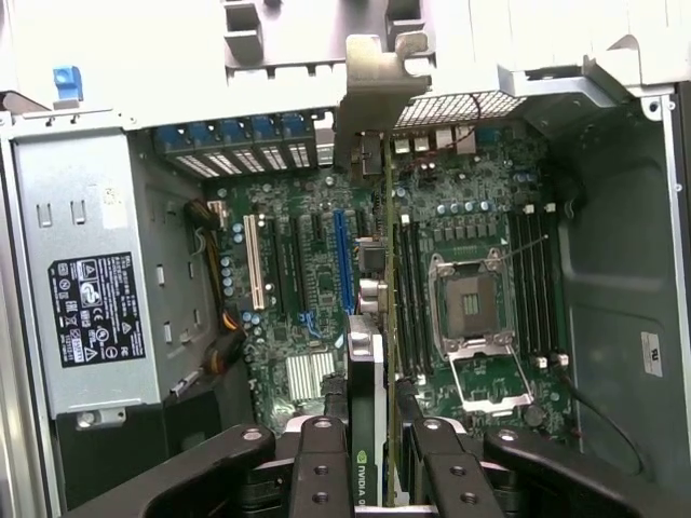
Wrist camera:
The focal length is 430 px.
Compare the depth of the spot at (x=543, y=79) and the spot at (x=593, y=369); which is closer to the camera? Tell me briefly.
Going with the spot at (x=543, y=79).

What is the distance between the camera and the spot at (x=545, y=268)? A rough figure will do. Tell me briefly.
Somewhere near 40 centimetres.

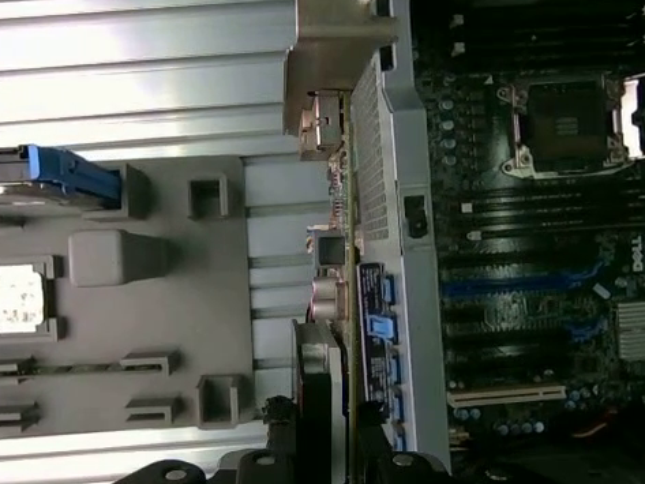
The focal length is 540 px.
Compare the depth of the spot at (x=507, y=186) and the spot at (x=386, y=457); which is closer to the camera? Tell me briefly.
Going with the spot at (x=386, y=457).

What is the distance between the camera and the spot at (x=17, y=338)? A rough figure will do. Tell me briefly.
Somewhere near 38 centimetres.

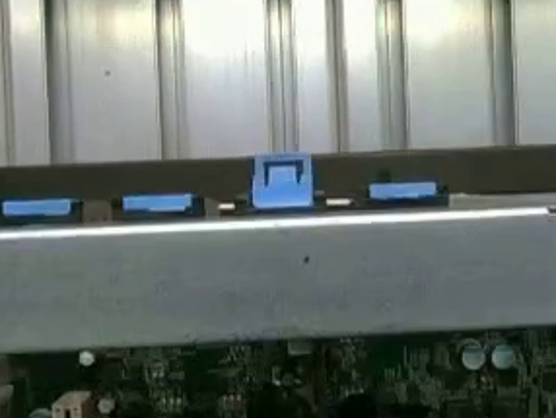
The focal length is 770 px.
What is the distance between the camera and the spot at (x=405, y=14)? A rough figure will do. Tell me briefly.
Somewhere near 27 centimetres.

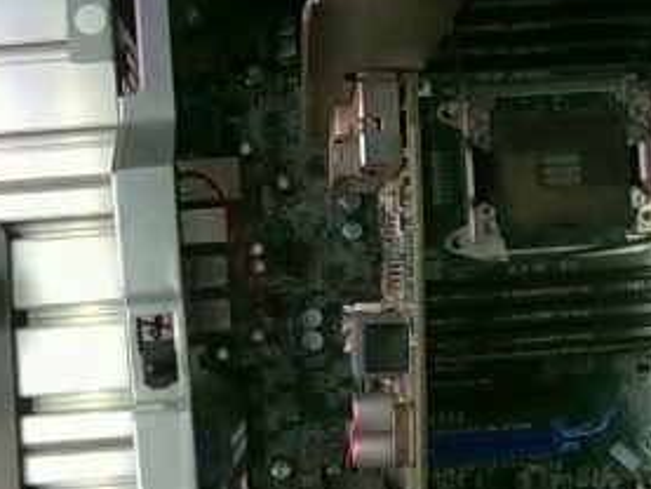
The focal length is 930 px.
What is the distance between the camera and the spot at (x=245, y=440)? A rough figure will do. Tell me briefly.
Somewhere near 39 centimetres.

